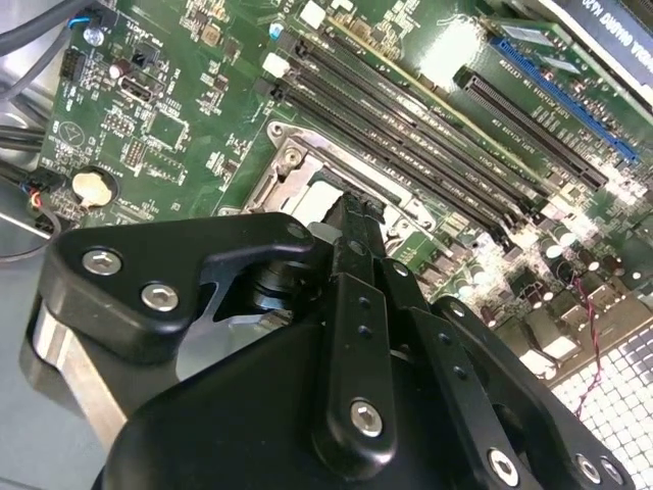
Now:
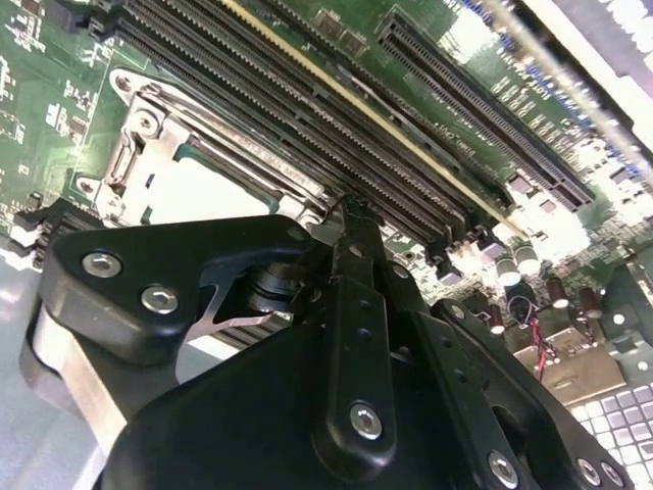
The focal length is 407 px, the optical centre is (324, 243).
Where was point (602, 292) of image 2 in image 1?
[618, 259]
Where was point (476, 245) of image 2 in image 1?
[530, 225]
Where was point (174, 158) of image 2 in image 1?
[308, 183]
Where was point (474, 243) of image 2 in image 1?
[529, 224]
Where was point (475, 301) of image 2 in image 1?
[527, 276]
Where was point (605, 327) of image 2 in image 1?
[627, 283]
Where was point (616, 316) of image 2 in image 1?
[634, 274]
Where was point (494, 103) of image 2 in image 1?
[535, 122]
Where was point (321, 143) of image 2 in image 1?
[416, 162]
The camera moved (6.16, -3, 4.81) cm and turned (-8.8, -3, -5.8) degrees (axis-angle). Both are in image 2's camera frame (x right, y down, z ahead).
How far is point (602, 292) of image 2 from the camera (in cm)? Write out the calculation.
In image 1: (618, 259)
Lens distortion: small
With the camera's turn undone = (618, 259) rotated by (8.8, 3, 5.8) degrees = (652, 228)
Parallax in y = 228 - 292 = -64 px
Pixels from centre = 228 - 243 = -15 px
Depth = (focal length * move down - pixels from centre * move ahead) / parallax = (407 * (-3) - (-15) * 4.81) / (-64) = (-1221 - (-72.15)) / (-64) = -1148.85 / (-64) = 18.0 cm
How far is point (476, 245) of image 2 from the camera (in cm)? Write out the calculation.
In image 1: (530, 225)
Lens distortion: small
With the camera's turn undone = (530, 225) rotated by (8.8, 3, 5.8) degrees = (565, 183)
Parallax in x = 565 - 476 = 89 px
Pixels from centre = 565 - 324 = 241 px
Depth = (focal length * move right - pixels from centre * move ahead) / parallax = (407 * 6.16 - 241 * 4.81) / 89 = (2507.12 - 1159.21) / 89 = 1347.91 / 89 = 15.1 cm
